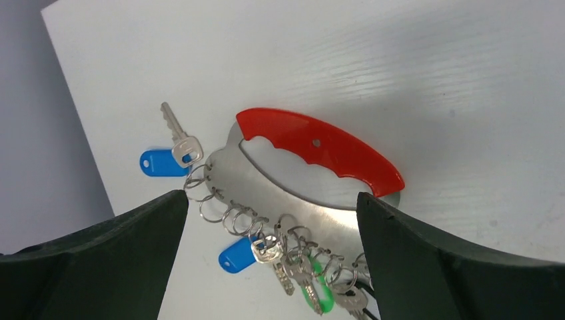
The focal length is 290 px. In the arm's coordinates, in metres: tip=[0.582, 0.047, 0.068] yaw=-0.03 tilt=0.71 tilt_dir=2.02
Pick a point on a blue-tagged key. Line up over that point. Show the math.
Blue-tagged key: at (158, 163)
Going straight down, the gripper lands at: (302, 170)
Gap right in the image ≈ -0.122 m
Gap up in the image ≈ -0.007 m, after correcting for the viewing angle (in raw pixels, the point is above the landing spot)
Image right, in the arm's axes = (cos(yaw), sin(yaw)) = (cos(-0.03), sin(-0.03)) = (1.000, -0.030)
Image up, in the arm's axes = (-sin(yaw), cos(yaw)) = (0.030, 1.000)
Move = gap right × image right + gap up × image up = -0.122 × (1.000, -0.030) + (-0.007) × (0.030, 1.000) = (-0.122, -0.003) m
Goal = tip + move = (0.582, 0.047) + (-0.122, -0.003) = (0.460, 0.044) m
Distance to move = √((-0.122)² + (-0.003)²) = 0.122 m
Lined up before the move (within 0.02 m)? 0.122 ≥ 0.02, so no
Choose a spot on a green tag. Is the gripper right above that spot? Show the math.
Green tag: at (322, 290)
Going straight down, the gripper lands at: (302, 170)
Gap right in the image ≈ 0.019 m
Gap up in the image ≈ -0.091 m
Image right, in the arm's axes = (cos(yaw), sin(yaw)) = (cos(-0.03), sin(-0.03)) = (1.000, -0.030)
Image up, in the arm's axes = (-sin(yaw), cos(yaw)) = (0.030, 1.000)
Move = gap right × image right + gap up × image up = 0.019 × (1.000, -0.030) + (-0.091) × (0.030, 1.000) = (0.016, -0.092) m
Goal = tip + move = (0.582, 0.047) + (0.016, -0.092) = (0.598, -0.045) m
Distance to move = √(0.016² + (-0.092)²) = 0.093 m
Lined up (within 0.02 m)? 0.093 ≥ 0.02, so no
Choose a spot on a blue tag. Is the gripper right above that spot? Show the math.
Blue tag: at (236, 258)
Going straight down, the gripper lands at: (302, 170)
Gap right in the image ≈ -0.054 m
Gap up in the image ≈ -0.081 m
Image right, in the arm's axes = (cos(yaw), sin(yaw)) = (cos(-0.03), sin(-0.03)) = (1.000, -0.030)
Image up, in the arm's axes = (-sin(yaw), cos(yaw)) = (0.030, 1.000)
Move = gap right × image right + gap up × image up = -0.054 × (1.000, -0.030) + (-0.081) × (0.030, 1.000) = (-0.056, -0.079) m
Goal = tip + move = (0.582, 0.047) + (-0.056, -0.079) = (0.526, -0.032) m
Distance to move = √((-0.056)² + (-0.079)²) = 0.097 m
Lined up (within 0.02 m)? 0.097 ≥ 0.02, so no
